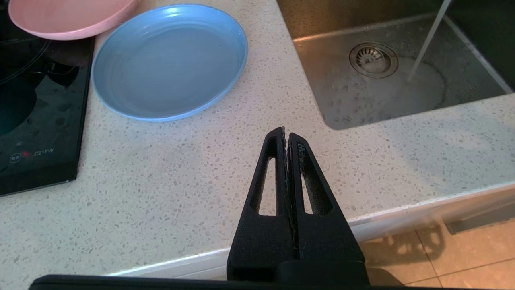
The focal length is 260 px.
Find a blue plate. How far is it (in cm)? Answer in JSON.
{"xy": [170, 59], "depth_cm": 37.8}
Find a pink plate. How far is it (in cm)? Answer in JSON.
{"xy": [54, 19], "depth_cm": 41.7}
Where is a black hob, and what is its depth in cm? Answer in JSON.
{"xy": [45, 65], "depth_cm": 37.3}
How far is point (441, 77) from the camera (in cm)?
57.6
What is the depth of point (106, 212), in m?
0.272
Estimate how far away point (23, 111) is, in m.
0.336
